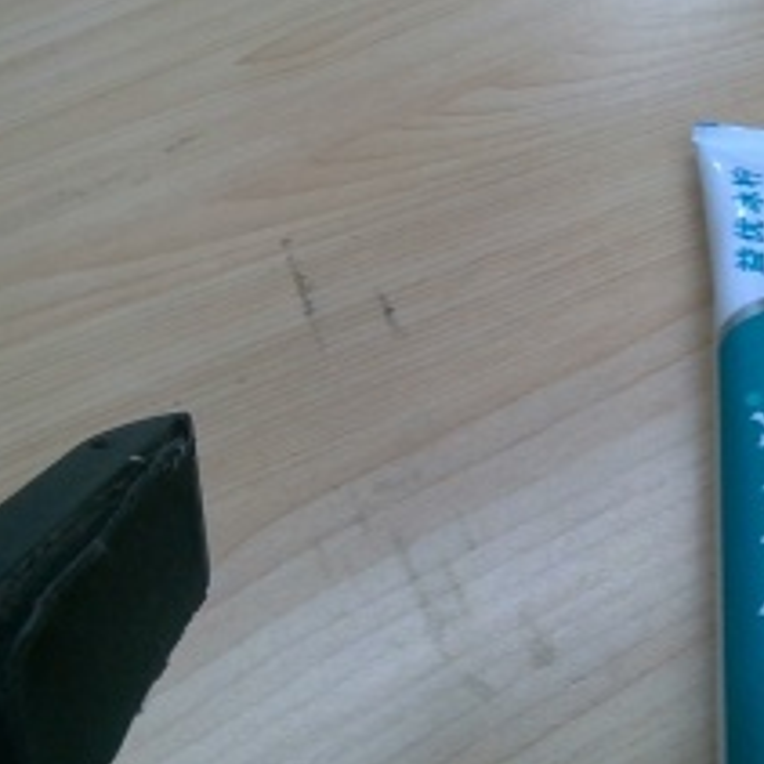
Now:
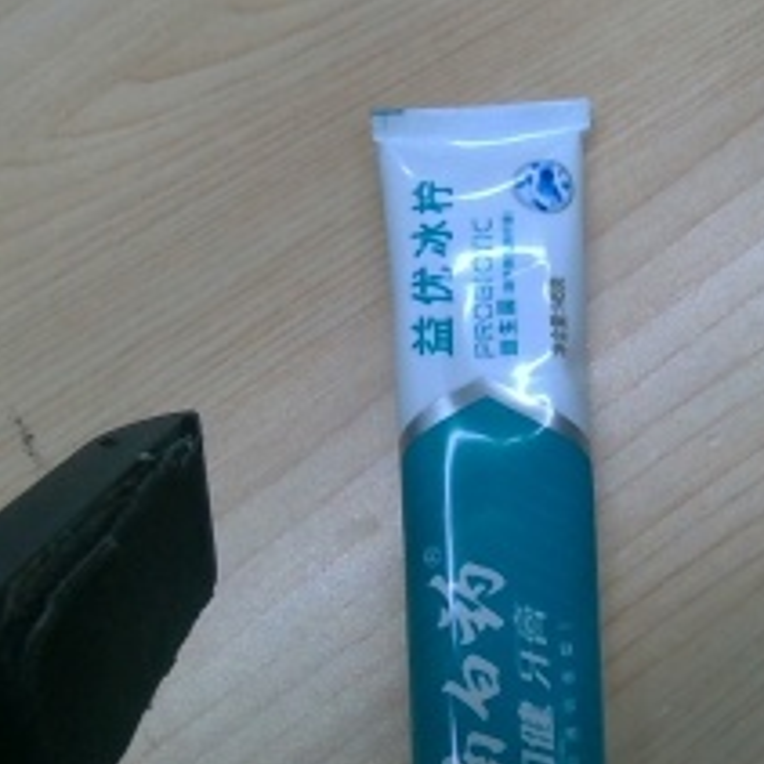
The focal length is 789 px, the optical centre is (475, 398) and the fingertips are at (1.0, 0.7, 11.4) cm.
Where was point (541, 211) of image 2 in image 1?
out of view
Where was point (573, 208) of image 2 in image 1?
out of view
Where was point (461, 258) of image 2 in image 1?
out of view
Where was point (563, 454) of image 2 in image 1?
out of view
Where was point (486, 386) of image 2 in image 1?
out of view
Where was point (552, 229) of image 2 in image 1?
out of view
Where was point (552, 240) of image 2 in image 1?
out of view
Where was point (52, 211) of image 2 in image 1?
[424, 161]
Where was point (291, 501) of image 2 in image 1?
[604, 380]
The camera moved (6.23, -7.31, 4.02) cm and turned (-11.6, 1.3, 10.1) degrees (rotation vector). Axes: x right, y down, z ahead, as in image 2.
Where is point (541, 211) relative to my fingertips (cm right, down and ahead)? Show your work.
Match in image 1: out of view, so can't triangulate
Depth by eye ≈ 15.6 cm
Right of the camera = (x - centre x) × depth / focal length = (541 - 475) × 15.6 / 789 = 1.3 cm
Down from the camera = (y - centre y) × depth / focal length = (211 - 398) × 15.6 / 789 = -3.7 cm
From the fingertips = (right, down, depth) - fingertips = (1.3, -3.7, 15.6) - (1.0, 0.7, 11.4) = (0.3, -4.4, 4.2) cm
Between the fingers? no
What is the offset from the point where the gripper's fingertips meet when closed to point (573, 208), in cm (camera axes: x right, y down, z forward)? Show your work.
Match in image 1: out of view, so can't triangulate
Depth by eye ≈ 15.8 cm
Right of the camera = (x - centre x) × depth / focal length = (573 - 475) × 15.8 / 789 = 2.0 cm
Down from the camera = (y - centre y) × depth / focal length = (208 - 398) × 15.8 / 789 = -3.8 cm
From the fingertips = (right, down, depth) - fingertips = (2.0, -3.8, 15.8) - (1.0, 0.7, 11.4) = (1.0, -4.5, 4.4) cm
Between the fingers? no
